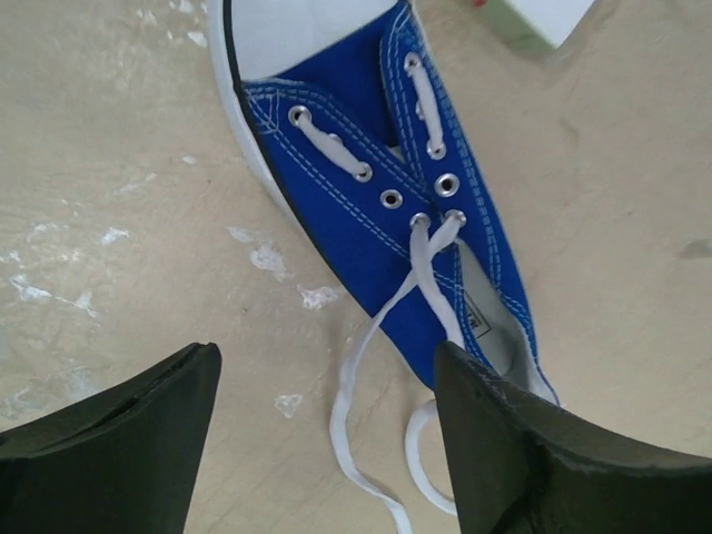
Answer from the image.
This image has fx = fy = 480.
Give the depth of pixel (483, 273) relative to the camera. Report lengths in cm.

It's roughly 21.9 centimetres from the lens.

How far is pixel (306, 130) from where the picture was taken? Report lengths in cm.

The depth is 19.2 centimetres.

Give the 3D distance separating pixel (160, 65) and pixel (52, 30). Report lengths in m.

Just about 0.043 metres.

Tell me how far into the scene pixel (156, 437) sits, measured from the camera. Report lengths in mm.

98 millimetres or so.

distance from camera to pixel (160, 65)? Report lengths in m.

Roughly 0.207 metres.

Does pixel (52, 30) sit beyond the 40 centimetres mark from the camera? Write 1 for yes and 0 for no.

0

